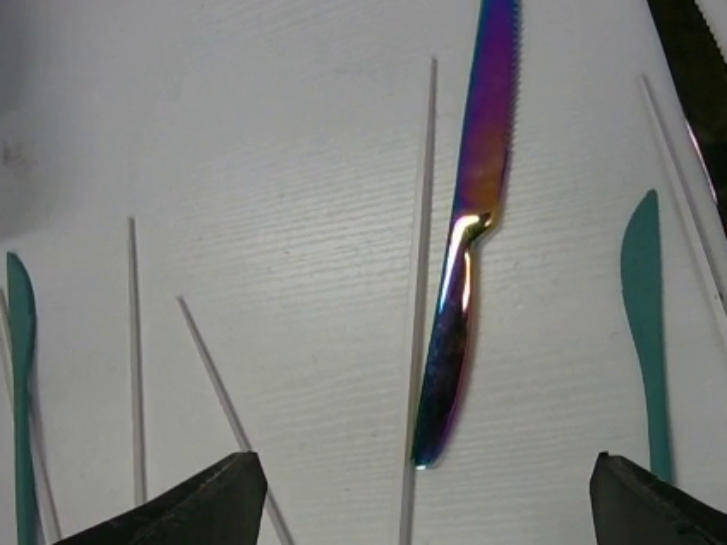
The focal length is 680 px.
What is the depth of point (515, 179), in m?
0.264
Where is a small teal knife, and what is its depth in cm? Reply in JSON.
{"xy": [640, 257], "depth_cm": 24.8}
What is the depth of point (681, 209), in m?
0.241
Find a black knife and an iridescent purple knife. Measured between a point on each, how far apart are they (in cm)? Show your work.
Black knife: at (724, 137), depth ~ 23.4 cm
Iridescent purple knife: at (487, 120), depth ~ 26.5 cm
Gap across the image ~ 8.2 cm
Depth gap = 26.5 - 23.4 = 3.1 cm
Straight-line distance = sqrt(gap across the image**2 + depth gap**2) = sqrt(8.2**2 + 3.1**2) = 8.8 cm
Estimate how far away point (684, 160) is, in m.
0.242
